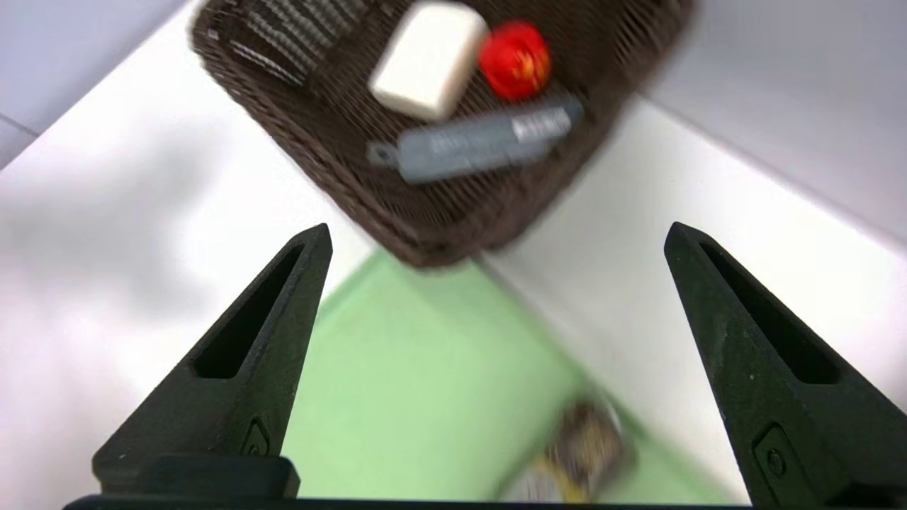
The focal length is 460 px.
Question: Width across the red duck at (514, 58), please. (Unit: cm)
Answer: 4.6 cm

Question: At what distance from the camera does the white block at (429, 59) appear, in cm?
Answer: 32.6 cm

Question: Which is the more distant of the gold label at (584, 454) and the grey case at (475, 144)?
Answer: the grey case

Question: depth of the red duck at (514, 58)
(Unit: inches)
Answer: 12.2 in

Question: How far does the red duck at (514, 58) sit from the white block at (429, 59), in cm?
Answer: 6.1 cm

